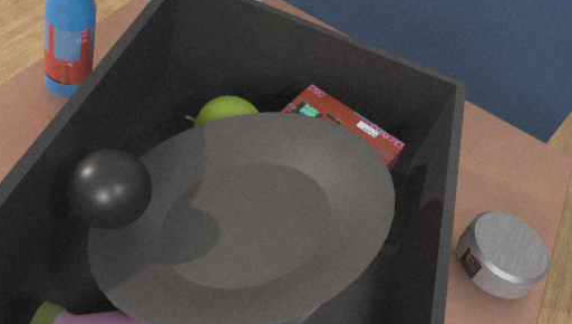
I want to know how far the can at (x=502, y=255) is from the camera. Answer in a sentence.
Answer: I'd say 607 millimeters.
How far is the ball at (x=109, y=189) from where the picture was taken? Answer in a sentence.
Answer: It's roughly 440 millimeters from the lens.
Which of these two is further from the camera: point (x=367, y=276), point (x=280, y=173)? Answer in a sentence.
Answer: That would be point (x=367, y=276).
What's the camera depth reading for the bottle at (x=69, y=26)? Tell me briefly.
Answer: Around 586 millimeters.
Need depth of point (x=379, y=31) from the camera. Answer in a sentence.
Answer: The camera is 1094 millimeters from point (x=379, y=31).
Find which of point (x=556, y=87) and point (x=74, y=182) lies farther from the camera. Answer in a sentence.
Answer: The more distant is point (x=556, y=87).
